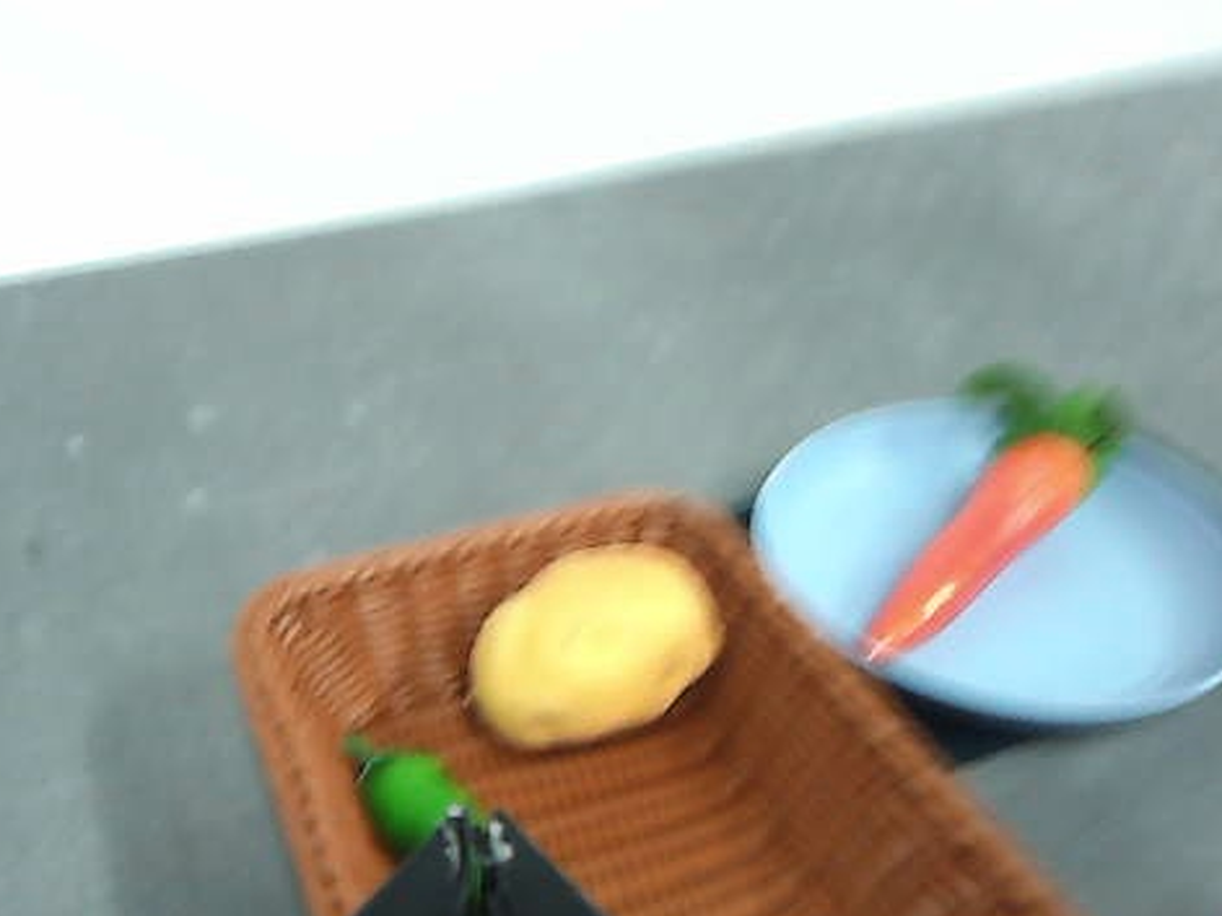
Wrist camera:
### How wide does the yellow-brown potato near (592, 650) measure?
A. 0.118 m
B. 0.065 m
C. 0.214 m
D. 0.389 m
B. 0.065 m

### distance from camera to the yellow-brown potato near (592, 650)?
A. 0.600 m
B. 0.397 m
B. 0.397 m

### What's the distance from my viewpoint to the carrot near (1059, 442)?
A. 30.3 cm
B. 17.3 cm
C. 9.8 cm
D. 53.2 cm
D. 53.2 cm

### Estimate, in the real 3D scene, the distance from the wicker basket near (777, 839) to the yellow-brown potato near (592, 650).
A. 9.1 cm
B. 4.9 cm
A. 9.1 cm

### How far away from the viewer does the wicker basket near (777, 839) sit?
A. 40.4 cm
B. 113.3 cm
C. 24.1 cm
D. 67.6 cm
A. 40.4 cm

